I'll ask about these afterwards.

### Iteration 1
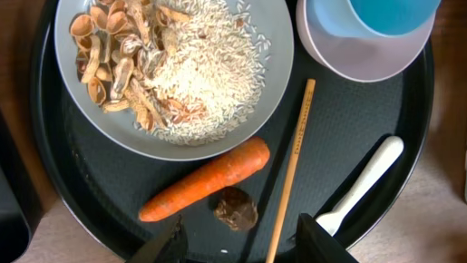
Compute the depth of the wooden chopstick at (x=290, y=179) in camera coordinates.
11.2 inches

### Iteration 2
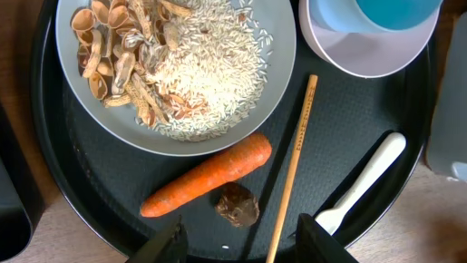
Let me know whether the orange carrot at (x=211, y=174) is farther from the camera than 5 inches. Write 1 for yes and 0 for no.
1
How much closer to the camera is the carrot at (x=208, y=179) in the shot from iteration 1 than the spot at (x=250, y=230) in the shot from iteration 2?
1.7 inches
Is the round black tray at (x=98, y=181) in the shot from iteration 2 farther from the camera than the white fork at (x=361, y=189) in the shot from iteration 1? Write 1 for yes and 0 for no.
0

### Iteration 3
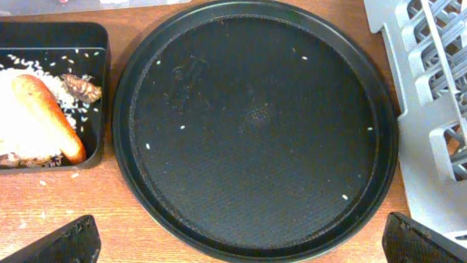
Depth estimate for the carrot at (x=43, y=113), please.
13.1 inches

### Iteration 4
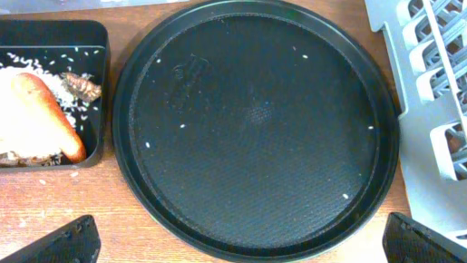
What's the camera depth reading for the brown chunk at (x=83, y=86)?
14.0 inches
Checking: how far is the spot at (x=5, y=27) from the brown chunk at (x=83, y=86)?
4.9 inches
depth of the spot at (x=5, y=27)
14.4 inches
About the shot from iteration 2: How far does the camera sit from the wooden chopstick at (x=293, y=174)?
11.1 inches
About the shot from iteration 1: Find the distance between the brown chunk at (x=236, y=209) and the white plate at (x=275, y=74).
5.0 inches
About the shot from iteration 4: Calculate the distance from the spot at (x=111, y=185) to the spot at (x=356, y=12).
17.7 inches
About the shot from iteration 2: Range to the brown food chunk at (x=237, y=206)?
10.7 inches
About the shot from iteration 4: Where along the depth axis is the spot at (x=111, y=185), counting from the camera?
13.5 inches
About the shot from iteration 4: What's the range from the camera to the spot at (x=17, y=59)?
15.0 inches
